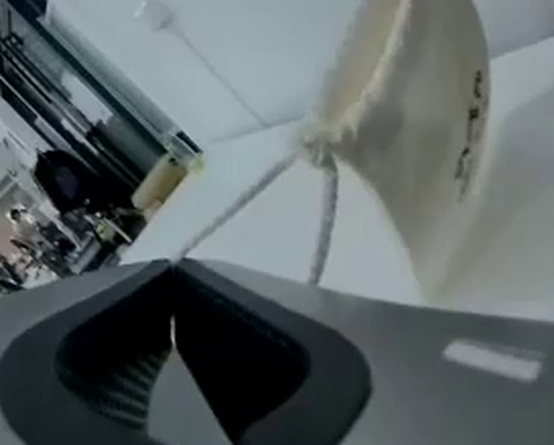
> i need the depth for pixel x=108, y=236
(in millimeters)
Approx. 3584 millimetres
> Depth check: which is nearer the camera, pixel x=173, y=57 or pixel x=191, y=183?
Pixel x=173, y=57
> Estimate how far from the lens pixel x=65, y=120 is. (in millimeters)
Approx. 2633 millimetres
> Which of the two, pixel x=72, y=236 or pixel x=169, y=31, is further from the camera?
Pixel x=72, y=236
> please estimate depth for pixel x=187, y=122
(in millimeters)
Approx. 1170 millimetres
